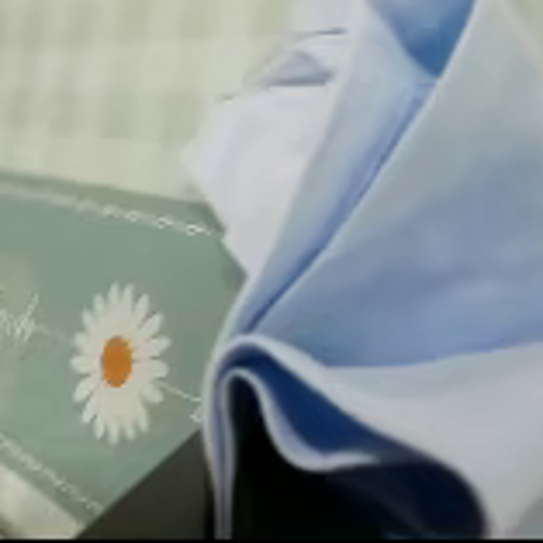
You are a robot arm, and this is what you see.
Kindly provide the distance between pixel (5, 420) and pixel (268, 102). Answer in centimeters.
39 cm
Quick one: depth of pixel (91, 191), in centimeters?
65 cm
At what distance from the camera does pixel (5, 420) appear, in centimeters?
70 cm
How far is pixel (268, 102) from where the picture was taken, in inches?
20 in
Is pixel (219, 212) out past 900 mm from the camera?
No
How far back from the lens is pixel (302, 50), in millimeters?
500 mm
